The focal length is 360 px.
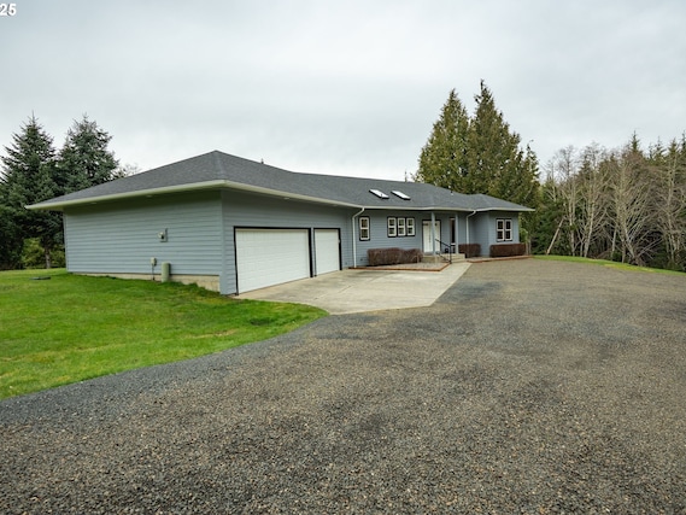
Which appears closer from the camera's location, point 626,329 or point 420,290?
point 626,329

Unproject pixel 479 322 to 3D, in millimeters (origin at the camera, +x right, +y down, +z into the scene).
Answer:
(2527, 1204, 6646)

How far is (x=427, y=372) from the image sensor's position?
13.9 feet

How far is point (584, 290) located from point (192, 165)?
41.6ft

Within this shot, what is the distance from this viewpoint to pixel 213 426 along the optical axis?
3.04 m

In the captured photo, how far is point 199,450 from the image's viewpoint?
268cm

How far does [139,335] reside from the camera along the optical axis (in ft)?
20.5

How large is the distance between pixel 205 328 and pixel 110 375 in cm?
255

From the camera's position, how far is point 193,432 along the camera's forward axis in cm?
295

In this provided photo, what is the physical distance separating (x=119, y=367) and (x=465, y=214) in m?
20.2

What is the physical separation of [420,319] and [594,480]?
15.6 feet

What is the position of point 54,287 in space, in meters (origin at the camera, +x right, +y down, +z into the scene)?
(-8.25, 0.86, 10.42)

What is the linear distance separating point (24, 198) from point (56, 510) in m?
27.9

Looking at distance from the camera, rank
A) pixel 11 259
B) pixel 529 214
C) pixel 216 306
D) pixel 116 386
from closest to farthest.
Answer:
pixel 116 386 → pixel 216 306 → pixel 11 259 → pixel 529 214

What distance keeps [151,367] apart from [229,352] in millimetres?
998

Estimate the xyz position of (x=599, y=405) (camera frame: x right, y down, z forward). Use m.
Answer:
(2.39, 1.38, 3.32)

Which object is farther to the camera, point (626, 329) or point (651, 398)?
point (626, 329)

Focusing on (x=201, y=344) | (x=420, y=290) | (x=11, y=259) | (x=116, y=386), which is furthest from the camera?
(x=11, y=259)

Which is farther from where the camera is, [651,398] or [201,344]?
[201,344]

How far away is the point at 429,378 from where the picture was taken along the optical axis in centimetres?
404

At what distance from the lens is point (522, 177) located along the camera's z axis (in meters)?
33.2

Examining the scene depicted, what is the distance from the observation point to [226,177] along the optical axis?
9710 millimetres

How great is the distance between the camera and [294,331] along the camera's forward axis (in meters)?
6.39
